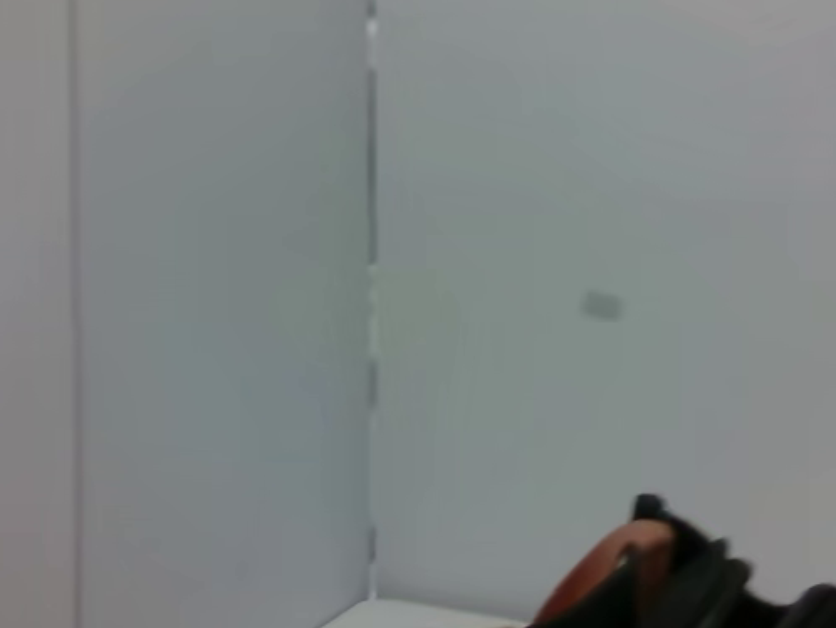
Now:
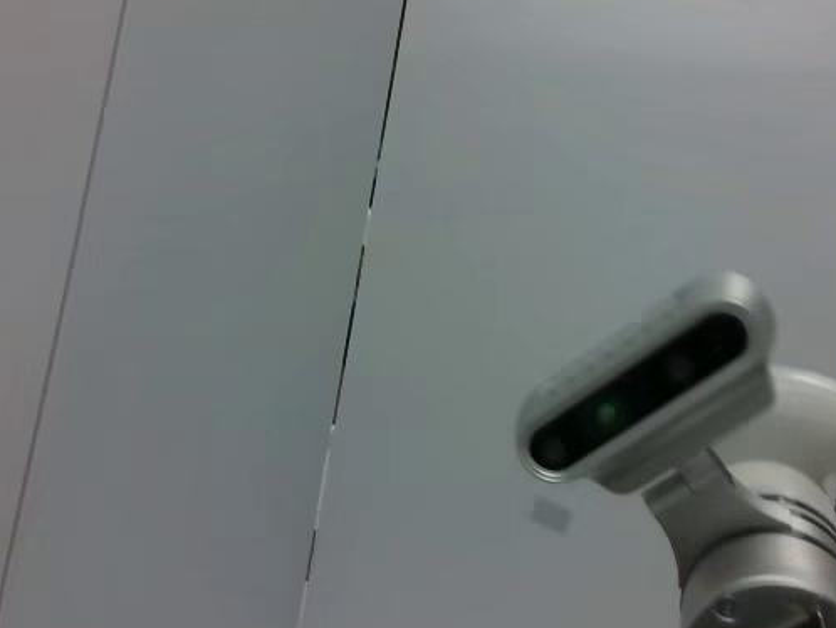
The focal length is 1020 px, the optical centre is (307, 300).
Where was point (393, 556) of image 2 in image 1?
[449, 370]
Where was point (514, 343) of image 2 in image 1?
[540, 140]
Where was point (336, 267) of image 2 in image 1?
[348, 95]
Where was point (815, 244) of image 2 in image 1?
out of view
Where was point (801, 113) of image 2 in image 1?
out of view
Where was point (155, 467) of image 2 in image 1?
[200, 317]
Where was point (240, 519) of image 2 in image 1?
[294, 356]
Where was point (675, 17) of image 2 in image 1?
out of view
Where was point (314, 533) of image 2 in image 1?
[370, 360]
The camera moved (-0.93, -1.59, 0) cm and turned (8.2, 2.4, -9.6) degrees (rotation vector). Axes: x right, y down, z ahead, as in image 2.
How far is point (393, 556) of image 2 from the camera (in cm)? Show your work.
Match in image 1: (449, 370)
Lens distortion: small
With the camera's turn undone = (449, 370) rotated by (-8.2, -2.4, 9.6) degrees = (382, 538)
Parallax in y = 538 - 556 = -18 px
Pixels from centre = 538 - 300 = 238 px
Depth = (focal length · move down - pixels from centre · move ahead) / parallax = (1020 · (-1.59) - 238 · 0) / (-18) = (-1621.8 - 0) / (-18) = -1621.8 / (-18) = 90.1 cm
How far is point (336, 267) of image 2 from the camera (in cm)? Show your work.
Match in image 1: (348, 95)
Lens distortion: small
With the camera's turn undone = (348, 95) rotated by (-8.2, -2.4, 9.6) degrees = (326, 249)
Parallax in y = 249 - 267 = -18 px
Pixels from centre = 249 - 300 = -51 px
Depth = (focal length · move down - pixels from centre · move ahead) / parallax = (1020 · (-1.59) - (-51) · 0) / (-18) = (-1621.8 - 0) / (-18) = -1621.8 / (-18) = 90.1 cm
